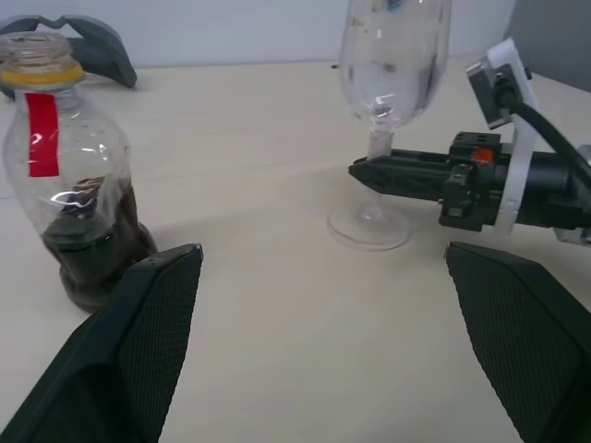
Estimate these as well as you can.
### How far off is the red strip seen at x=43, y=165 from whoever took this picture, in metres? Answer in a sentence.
Seen from the camera, the red strip seen at x=43, y=165 lies at a depth of 0.167 metres.

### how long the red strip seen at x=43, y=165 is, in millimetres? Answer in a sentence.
Judging from the image, the red strip seen at x=43, y=165 is about 37 millimetres long.

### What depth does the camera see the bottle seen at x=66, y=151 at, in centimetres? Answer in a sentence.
The camera sees the bottle seen at x=66, y=151 at a depth of 17.0 centimetres.

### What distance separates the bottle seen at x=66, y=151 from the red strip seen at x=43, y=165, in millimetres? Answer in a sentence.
The real-world distance between the bottle seen at x=66, y=151 and the red strip seen at x=43, y=165 is approximately 12 millimetres.

